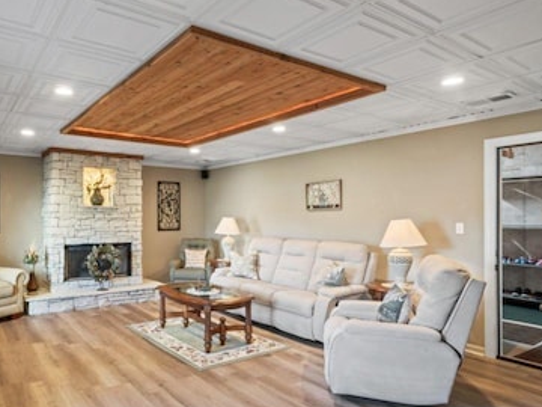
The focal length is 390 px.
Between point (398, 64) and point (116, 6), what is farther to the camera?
point (398, 64)

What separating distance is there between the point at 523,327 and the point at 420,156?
2.54 metres

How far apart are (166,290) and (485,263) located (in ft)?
11.0

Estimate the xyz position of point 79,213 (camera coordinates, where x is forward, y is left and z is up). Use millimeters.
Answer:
(5596, 2968, -147)

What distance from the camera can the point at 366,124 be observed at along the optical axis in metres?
4.68

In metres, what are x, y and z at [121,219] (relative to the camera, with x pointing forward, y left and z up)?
(6.11, 2.49, -0.26)

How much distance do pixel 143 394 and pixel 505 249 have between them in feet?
19.5

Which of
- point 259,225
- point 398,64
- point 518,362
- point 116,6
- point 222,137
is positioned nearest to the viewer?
point 116,6

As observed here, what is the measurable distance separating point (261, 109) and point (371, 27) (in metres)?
1.75

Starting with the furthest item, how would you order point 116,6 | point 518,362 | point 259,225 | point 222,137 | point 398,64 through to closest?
point 259,225, point 222,137, point 518,362, point 398,64, point 116,6

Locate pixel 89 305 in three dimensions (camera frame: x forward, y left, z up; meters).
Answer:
(5.36, 2.69, -1.51)

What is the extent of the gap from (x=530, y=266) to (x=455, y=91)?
382 cm

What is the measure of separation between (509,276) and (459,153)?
3239 millimetres

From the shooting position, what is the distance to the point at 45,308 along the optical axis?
4970 mm

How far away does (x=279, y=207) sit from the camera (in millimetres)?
6473

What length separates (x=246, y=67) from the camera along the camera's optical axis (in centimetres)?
276

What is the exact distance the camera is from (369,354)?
3047mm

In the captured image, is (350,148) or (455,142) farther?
(350,148)

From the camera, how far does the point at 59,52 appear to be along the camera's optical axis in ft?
7.36

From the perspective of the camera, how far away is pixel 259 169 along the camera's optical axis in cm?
685

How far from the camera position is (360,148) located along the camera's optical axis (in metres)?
5.45

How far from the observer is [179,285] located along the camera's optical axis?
4.89 meters

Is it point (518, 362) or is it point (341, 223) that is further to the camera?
point (341, 223)
